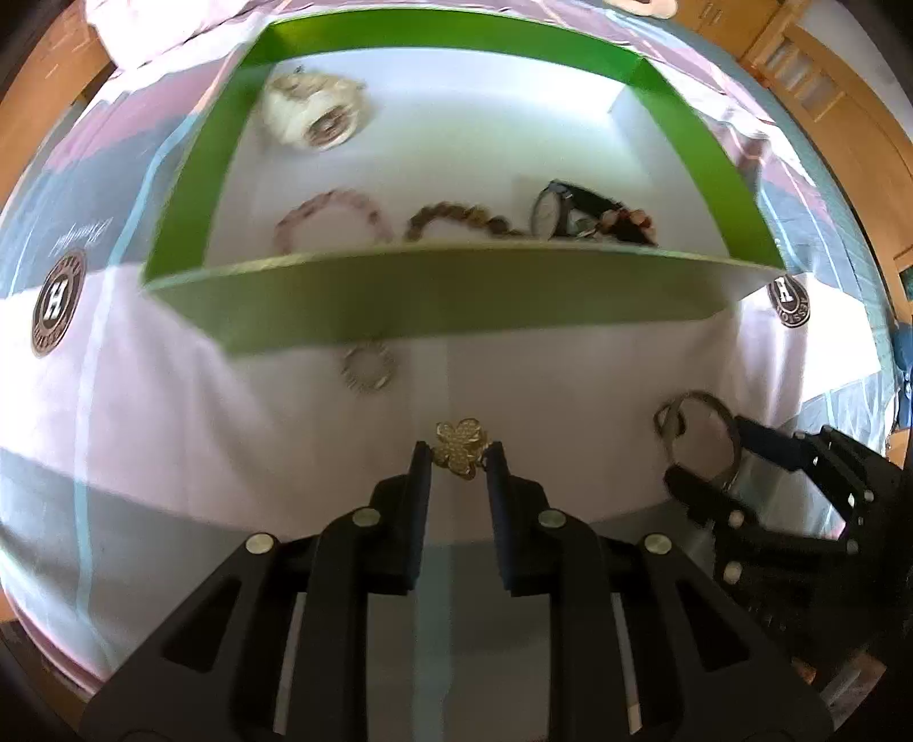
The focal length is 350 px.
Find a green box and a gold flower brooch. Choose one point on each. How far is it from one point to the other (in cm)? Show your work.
Green box: at (457, 286), depth ≈ 11.0 cm
Gold flower brooch: at (460, 450), depth ≈ 12.5 cm
Offset across the image ≈ 5.6 cm
Depth offset = 12.5 − 11.0 = 1.5 cm
Total distance = √(offset across the image² + depth offset²) = √(5.6² + 1.5²) = 5.8 cm
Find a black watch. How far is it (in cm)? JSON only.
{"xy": [565, 214], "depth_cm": 14.9}
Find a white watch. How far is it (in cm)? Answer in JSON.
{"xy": [314, 112], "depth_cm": 13.9}
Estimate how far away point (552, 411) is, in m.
0.156
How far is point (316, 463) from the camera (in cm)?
13.5
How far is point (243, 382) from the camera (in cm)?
13.7
